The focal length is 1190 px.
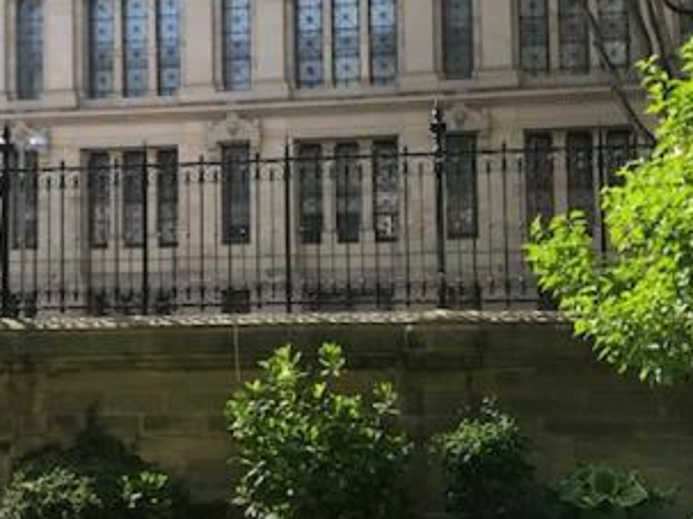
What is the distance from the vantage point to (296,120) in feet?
105

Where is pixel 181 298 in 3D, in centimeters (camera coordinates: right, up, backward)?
(-385, -91, -2759)

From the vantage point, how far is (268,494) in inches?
352

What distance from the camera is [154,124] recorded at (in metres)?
32.3

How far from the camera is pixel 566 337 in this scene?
385 inches

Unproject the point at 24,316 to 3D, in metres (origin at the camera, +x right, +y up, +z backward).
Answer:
(-3.09, -0.55, -11.20)

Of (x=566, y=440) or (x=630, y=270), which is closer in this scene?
(x=630, y=270)

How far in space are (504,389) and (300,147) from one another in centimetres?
2273

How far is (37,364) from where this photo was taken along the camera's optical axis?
33.1ft

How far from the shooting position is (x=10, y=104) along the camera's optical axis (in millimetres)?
32575

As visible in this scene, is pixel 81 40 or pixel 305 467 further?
pixel 81 40

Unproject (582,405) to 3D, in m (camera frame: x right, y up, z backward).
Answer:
(1.91, -1.19, -9.95)

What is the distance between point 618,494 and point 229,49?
2526 centimetres

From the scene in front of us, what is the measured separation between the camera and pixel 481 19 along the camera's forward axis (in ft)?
104

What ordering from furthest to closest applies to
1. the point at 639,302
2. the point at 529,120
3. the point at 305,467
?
the point at 529,120
the point at 305,467
the point at 639,302

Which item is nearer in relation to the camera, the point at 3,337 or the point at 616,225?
the point at 616,225

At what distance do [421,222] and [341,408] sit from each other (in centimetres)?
1976

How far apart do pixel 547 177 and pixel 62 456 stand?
67.1 ft

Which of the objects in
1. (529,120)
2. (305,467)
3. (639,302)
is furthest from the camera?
(529,120)

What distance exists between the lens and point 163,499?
9209mm

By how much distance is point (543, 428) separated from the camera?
32.7 ft

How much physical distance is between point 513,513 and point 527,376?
123 centimetres

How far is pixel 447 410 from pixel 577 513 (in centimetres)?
131
